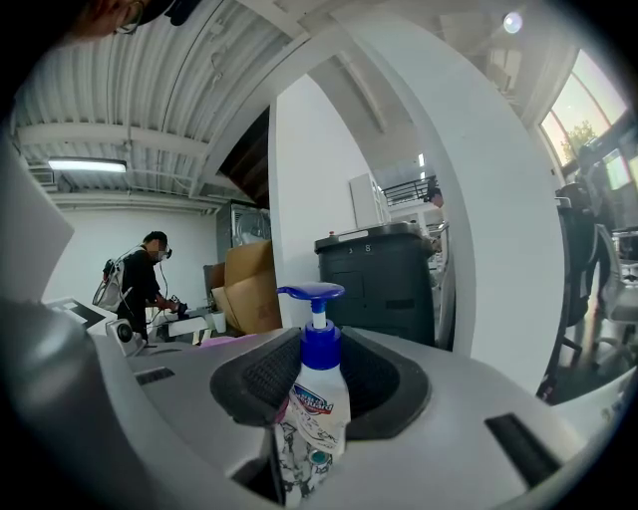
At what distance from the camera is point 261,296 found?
3.027 ft

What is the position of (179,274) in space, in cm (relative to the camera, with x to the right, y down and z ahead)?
(-263.6, 38.2, 223.3)

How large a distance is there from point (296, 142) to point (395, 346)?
1346 millimetres

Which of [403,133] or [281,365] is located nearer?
[281,365]

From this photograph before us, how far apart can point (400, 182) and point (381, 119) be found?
2.290 meters

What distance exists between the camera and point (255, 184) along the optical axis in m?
2.091

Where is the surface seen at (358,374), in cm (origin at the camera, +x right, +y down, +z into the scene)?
(2.5, 7.8, 8.1)

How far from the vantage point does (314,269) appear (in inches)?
39.40

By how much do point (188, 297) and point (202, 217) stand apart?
1.641 metres

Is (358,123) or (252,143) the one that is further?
(358,123)

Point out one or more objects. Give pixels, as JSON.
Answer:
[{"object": "white soap dispenser", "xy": [320, 404]}, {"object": "person", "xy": [139, 283]}]

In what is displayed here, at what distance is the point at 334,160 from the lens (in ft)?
4.915

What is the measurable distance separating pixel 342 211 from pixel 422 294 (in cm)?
110.9

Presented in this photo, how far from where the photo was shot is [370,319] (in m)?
0.606

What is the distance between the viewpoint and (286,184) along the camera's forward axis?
898 mm

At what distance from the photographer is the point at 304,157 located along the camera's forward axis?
1.074m

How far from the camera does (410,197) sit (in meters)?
4.465

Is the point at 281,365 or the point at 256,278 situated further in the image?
the point at 256,278
